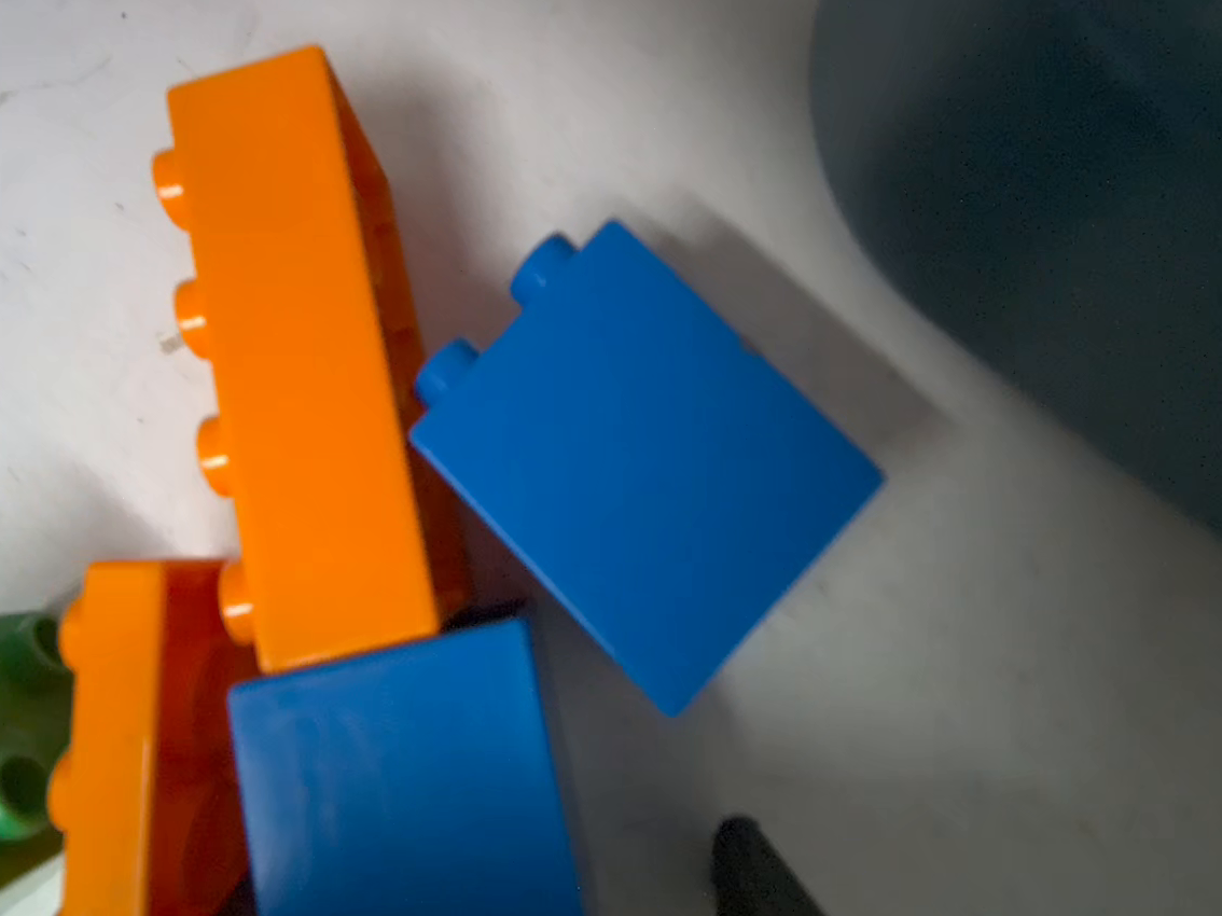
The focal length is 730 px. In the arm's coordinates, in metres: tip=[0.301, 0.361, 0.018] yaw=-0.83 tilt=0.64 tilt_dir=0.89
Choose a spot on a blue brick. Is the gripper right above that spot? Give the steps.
Blue brick: at (412, 843)
Where the gripper would land: (508, 852)
Gap right in the image ≈ -0.007 m
Gap up in the image ≈ 0.009 m
Image right, in the arm's axes = (cos(yaw), sin(yaw)) = (cos(-0.83), sin(-0.83)) = (0.675, -0.738)
Image up, in the arm's axes = (-sin(yaw), cos(yaw)) = (0.738, 0.675)
Move = gap right × image right + gap up × image up = -0.007 × (0.675, -0.738) + 0.009 × (0.738, 0.675) = (0.002, 0.011) m
Target = tip + move = (0.301, 0.361) + (0.002, 0.011) = (0.303, 0.372) m
Length of the move = √(0.002² + 0.011²) = 0.011 m
Lined up (within 0.02 m)? 0.011 < 0.02, so yes
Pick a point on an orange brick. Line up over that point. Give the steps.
Orange brick: at (300, 362)
Where the gripper would land: (508, 852)
Gap right in the image ≈ -0.020 m
Gap up in the image ≈ 0.055 m
Image right, in the arm's axes = (cos(yaw), sin(yaw)) = (cos(-0.83), sin(-0.83)) = (0.675, -0.738)
Image up, in the arm's axes = (-sin(yaw), cos(yaw)) = (0.738, 0.675)
Move = gap right × image right + gap up × image up = -0.020 × (0.675, -0.738) + 0.055 × (0.738, 0.675) = (0.027, 0.052) m
Target = tip + move = (0.301, 0.361) + (0.027, 0.052) = (0.328, 0.413) m
Length of the move = √(0.027² + 0.052²) = 0.059 m
Lined up to begin with (within 0.02 m)? 0.059 ≥ 0.02, so no
